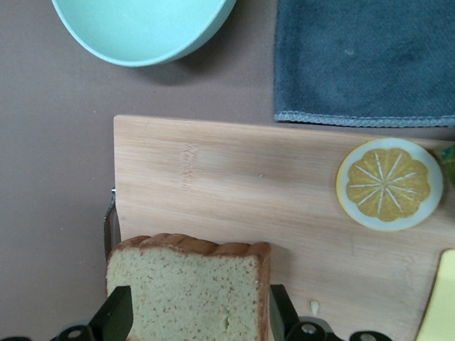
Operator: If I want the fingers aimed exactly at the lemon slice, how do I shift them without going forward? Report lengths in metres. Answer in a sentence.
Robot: Getting the TCP in line with the lemon slice takes 0.114 m right and 0.062 m up.
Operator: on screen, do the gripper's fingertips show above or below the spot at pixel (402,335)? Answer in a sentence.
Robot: In the picture, the gripper's fingertips are above the spot at pixel (402,335).
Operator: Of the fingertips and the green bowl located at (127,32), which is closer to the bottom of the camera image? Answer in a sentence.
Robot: The fingertips are nearer the bottom of the camera image than the green bowl located at (127,32).
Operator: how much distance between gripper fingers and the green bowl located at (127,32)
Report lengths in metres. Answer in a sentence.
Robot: Measured from the fingertips, the green bowl is 0.181 m away.
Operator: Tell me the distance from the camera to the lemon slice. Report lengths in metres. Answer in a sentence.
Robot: Relative to the camera, the lemon slice sits at a depth of 0.180 m.
